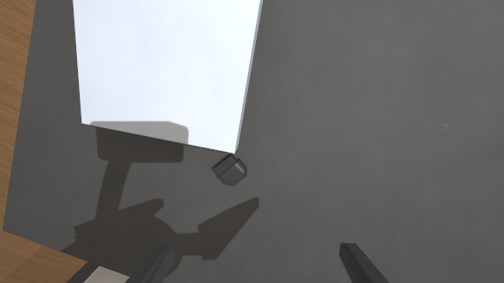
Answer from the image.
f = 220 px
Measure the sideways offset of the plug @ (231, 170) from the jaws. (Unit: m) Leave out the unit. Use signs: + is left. 0.028
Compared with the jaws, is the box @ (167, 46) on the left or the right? left
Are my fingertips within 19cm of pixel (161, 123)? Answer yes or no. Yes
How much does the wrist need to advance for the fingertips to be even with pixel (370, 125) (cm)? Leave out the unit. 13.3
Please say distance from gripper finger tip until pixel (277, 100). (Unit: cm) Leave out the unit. 15.2
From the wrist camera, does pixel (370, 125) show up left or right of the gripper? right
